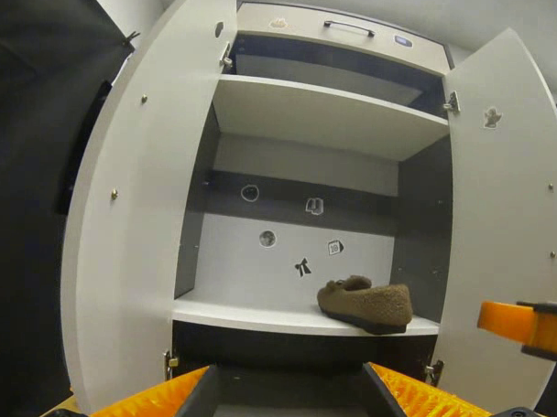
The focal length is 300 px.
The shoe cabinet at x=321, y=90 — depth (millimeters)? 507
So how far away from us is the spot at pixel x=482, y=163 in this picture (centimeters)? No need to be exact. 41
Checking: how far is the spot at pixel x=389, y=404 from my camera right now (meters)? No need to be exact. 0.09
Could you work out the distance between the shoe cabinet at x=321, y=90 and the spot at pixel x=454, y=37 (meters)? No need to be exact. 1.47
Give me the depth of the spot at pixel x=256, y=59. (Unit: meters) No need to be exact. 0.62
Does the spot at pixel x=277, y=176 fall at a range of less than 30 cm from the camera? No
